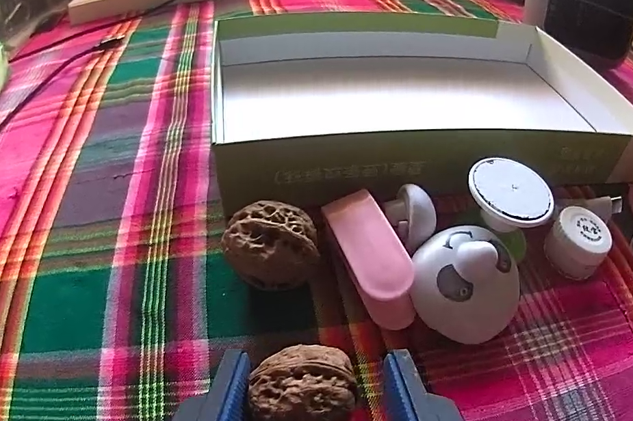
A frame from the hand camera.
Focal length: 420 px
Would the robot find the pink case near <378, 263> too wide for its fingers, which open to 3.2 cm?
nope
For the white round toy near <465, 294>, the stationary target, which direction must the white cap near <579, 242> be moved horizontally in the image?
left
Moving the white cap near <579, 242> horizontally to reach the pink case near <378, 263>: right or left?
left
